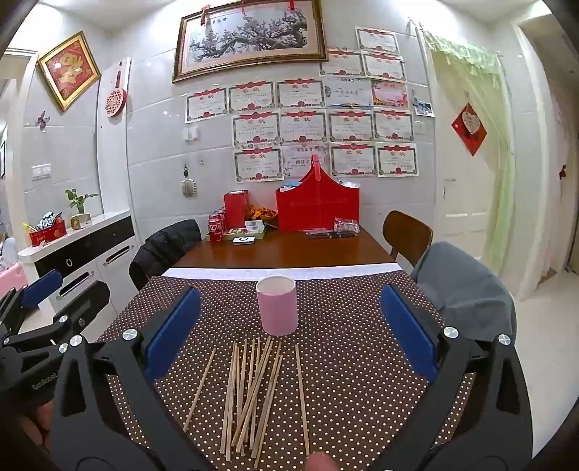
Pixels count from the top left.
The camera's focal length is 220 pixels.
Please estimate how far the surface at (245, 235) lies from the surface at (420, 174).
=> 1.102 meters
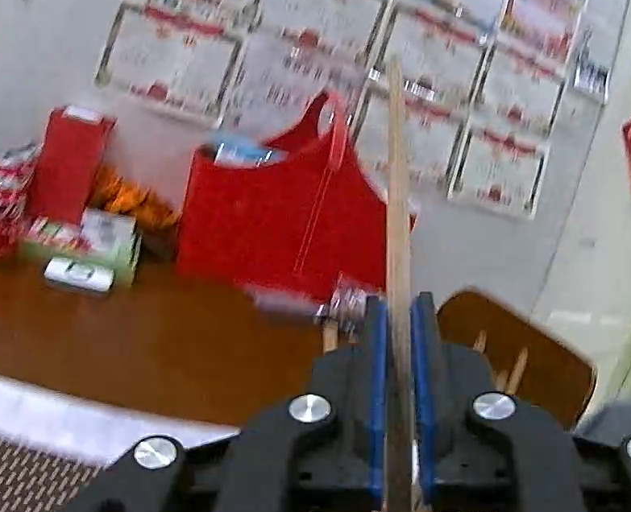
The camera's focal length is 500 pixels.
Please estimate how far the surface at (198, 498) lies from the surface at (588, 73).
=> 1.432 meters
